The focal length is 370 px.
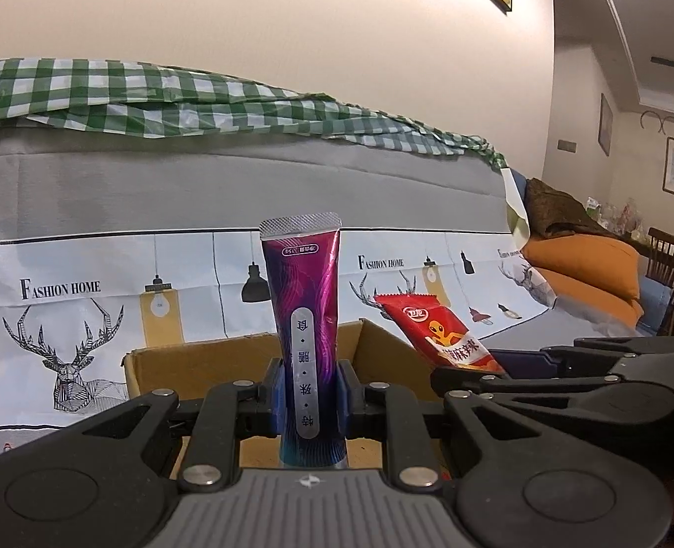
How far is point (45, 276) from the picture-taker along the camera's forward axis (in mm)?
403

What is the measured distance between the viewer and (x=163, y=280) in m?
0.52

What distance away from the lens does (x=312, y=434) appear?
0.409 ft

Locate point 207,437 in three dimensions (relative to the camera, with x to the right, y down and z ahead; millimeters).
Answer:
(-27, 35, 69)

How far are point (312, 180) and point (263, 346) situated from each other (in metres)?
0.41

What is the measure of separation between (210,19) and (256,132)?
0.31 metres

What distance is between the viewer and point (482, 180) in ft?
3.62

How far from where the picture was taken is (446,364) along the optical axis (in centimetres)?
21.2

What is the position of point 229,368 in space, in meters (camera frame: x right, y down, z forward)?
(-0.106, 0.094, 0.348)

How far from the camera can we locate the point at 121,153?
0.46 metres

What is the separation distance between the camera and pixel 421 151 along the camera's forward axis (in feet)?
2.94

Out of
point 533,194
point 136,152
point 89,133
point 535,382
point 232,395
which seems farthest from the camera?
point 533,194

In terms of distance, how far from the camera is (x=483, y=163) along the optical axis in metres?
1.11

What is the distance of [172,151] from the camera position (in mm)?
512

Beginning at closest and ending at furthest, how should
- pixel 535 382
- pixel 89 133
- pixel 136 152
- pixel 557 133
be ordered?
pixel 535 382
pixel 89 133
pixel 136 152
pixel 557 133

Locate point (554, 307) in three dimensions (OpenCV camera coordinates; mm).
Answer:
(698, 102, 1032)

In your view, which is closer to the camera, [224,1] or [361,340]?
[361,340]

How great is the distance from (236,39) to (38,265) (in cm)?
58.6

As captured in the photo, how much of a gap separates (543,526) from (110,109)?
1.960 ft

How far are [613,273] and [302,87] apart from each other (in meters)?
1.11

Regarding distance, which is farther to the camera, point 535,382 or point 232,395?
point 535,382

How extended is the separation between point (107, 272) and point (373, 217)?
1.772ft

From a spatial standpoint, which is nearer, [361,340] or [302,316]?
[302,316]
